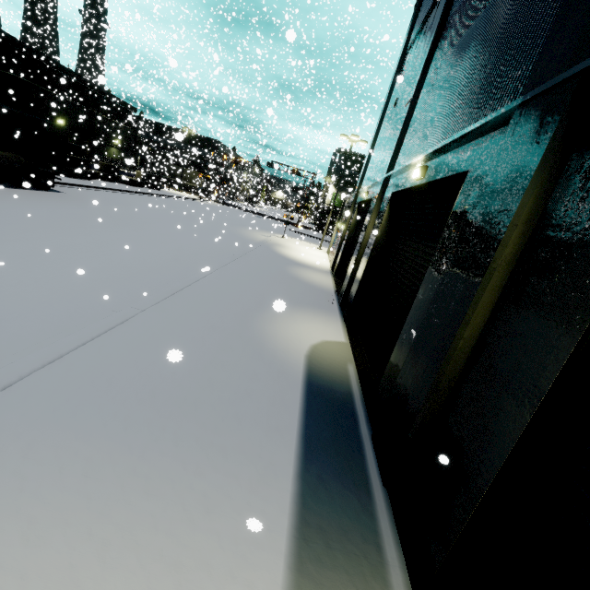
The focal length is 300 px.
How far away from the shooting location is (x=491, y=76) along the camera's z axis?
4.78 metres

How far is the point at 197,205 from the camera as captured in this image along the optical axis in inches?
1544

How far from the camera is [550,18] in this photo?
12.0 ft

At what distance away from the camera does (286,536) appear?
297cm

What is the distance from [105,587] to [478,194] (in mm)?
5299

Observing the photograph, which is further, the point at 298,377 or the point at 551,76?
the point at 298,377

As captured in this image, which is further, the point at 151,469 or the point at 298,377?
the point at 298,377

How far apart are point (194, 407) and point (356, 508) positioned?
8.12ft

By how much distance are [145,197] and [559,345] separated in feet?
112

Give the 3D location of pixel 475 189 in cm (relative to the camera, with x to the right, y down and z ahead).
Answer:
(259, -152, 424)

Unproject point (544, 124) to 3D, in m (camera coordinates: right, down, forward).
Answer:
(2.42, -1.65, 2.86)

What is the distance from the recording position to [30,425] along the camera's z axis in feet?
10.8

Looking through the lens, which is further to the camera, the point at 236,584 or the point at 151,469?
the point at 151,469

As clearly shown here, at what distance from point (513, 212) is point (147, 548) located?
4.59 meters

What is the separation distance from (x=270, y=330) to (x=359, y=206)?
39.6ft

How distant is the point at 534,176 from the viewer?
2.80m

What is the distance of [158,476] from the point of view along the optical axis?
3.17 m

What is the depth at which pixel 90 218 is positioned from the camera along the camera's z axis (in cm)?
1466

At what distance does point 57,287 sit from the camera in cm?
709

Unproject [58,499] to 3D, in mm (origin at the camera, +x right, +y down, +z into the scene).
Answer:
(-2170, 1874, 2707)

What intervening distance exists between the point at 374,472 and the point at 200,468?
92.2 inches

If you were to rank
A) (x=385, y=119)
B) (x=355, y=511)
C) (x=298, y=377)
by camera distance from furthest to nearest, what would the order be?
1. (x=385, y=119)
2. (x=298, y=377)
3. (x=355, y=511)

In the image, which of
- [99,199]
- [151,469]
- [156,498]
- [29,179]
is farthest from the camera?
[99,199]
